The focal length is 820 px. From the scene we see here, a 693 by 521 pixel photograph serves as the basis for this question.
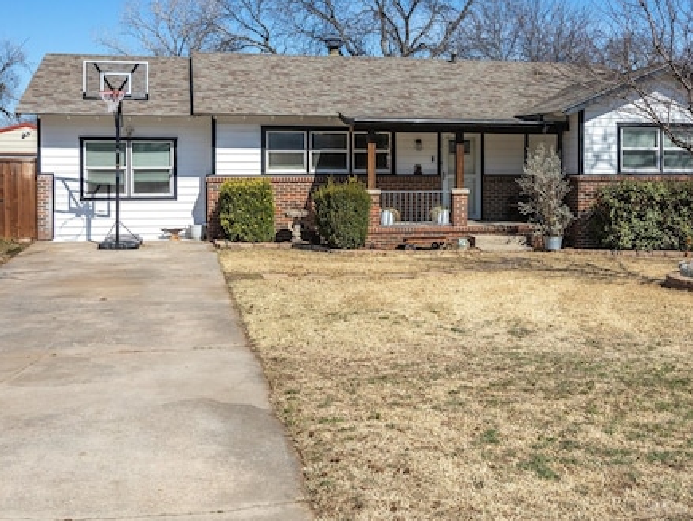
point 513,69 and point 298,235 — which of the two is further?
point 513,69

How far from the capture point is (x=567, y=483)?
4123 mm

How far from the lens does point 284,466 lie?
14.6 ft

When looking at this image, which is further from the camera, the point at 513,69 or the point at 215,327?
the point at 513,69

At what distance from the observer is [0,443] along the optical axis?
4899 millimetres

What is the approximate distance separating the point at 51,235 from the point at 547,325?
1311cm

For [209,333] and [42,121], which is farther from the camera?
[42,121]

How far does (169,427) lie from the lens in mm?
5159

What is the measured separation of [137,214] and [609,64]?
10.7 metres

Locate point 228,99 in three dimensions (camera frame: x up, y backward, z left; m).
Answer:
(3.61, -18.51, 2.63)

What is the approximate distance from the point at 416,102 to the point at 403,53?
19.3 metres

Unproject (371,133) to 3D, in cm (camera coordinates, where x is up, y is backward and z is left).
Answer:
(278, -1785, -56)

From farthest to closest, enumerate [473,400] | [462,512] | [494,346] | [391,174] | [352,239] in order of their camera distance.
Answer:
1. [391,174]
2. [352,239]
3. [494,346]
4. [473,400]
5. [462,512]

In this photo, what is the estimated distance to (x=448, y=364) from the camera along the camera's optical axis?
267 inches

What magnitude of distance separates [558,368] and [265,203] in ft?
37.3

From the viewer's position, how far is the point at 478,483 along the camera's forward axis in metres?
4.14

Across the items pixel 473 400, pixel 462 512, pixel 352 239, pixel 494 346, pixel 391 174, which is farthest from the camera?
pixel 391 174

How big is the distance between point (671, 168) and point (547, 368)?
43.0 ft

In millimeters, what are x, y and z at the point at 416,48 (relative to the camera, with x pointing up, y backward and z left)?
(9784, -37475, -3229)

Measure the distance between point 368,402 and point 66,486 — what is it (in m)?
2.08

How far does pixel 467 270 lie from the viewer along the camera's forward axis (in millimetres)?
13312

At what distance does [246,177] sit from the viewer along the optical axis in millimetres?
18574

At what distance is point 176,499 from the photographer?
4033mm
